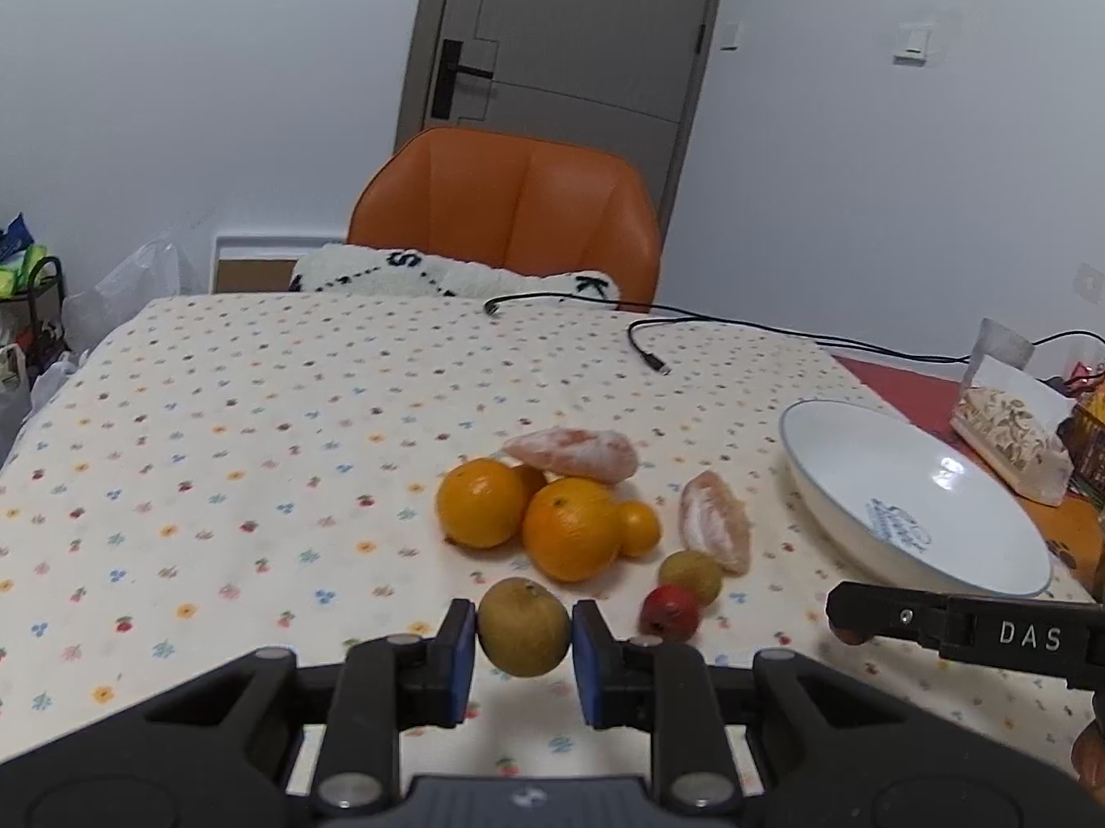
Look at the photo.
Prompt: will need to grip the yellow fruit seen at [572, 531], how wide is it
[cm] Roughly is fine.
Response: 4 centimetres

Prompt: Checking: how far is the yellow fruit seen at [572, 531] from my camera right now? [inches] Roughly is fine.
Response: 9 inches

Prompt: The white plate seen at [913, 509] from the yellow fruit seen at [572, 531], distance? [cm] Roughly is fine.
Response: 27 centimetres

